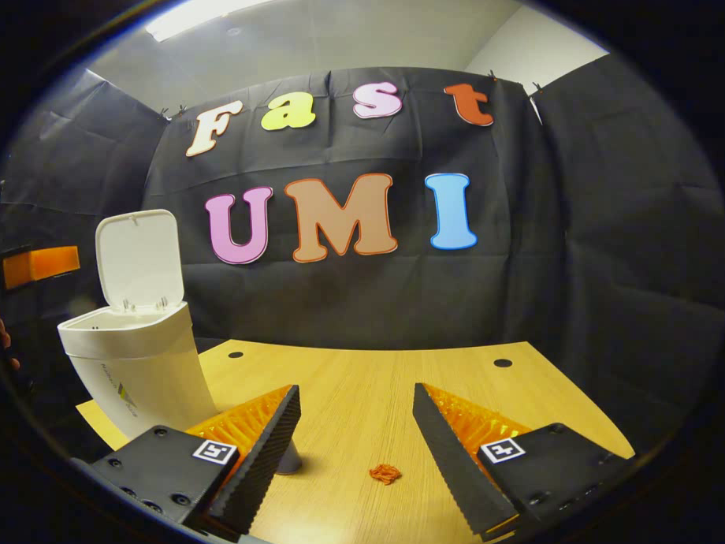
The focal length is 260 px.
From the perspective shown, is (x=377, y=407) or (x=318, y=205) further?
(x=318, y=205)

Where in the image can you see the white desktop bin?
(129, 373)

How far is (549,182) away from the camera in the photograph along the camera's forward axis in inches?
31.85

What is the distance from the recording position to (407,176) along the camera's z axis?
0.854m

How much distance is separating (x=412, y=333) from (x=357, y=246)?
38.9cm

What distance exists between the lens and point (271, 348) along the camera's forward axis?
82.2cm

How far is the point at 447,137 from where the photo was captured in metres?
0.837

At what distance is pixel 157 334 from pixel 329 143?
0.905 m

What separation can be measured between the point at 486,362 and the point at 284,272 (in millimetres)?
741

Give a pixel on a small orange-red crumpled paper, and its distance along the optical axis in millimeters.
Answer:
[386, 472], 263 millimeters

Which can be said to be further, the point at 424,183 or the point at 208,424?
the point at 424,183

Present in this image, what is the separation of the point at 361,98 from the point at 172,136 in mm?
910

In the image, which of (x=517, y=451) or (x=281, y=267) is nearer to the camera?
(x=517, y=451)

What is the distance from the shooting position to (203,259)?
88.4 centimetres

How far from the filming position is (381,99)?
2.797 ft

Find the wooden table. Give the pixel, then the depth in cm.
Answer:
(359, 365), 68.4 cm

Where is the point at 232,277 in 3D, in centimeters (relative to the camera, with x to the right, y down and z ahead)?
(-48.9, 1.6, 89.8)

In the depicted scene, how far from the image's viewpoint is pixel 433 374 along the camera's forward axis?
598mm

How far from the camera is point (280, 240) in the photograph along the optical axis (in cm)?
88.9

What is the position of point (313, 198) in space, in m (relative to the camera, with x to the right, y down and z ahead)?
(-0.170, -0.300, 0.878)
